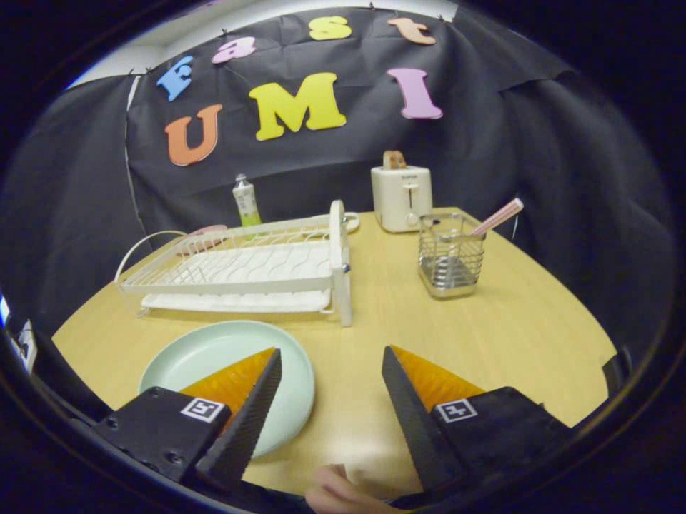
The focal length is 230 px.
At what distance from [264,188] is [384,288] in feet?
2.191

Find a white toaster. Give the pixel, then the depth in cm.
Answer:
(401, 196), 48.3 cm

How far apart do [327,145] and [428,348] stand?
773mm

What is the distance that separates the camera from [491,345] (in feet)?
0.632

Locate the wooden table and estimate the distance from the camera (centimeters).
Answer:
[501, 335], 20.1 centimeters

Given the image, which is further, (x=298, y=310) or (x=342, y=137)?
(x=342, y=137)

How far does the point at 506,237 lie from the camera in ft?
2.734

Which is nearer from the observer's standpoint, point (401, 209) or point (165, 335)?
point (165, 335)

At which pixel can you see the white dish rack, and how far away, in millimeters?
(244, 268), 422 millimeters

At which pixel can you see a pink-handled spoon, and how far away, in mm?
(499, 217), 206 mm

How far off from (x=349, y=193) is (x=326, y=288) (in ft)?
2.097

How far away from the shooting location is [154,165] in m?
0.710

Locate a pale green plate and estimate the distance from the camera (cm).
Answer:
(215,353), 21.3 cm

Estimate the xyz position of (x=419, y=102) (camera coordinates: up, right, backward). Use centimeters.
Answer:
(66.2, 29.1, -62.6)

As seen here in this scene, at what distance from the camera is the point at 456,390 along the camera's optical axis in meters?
0.081

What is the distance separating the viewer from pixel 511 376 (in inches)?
5.69

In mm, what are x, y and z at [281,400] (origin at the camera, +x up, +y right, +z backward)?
(-142, -53, -157)

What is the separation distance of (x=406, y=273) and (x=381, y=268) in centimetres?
5.0

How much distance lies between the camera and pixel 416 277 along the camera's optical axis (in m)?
0.359

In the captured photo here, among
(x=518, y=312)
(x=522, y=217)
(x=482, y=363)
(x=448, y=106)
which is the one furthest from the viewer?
(x=522, y=217)

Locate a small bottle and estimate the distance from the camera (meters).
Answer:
[245, 200], 0.583 meters

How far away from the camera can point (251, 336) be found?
240 mm

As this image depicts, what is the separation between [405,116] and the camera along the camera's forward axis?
0.662 metres
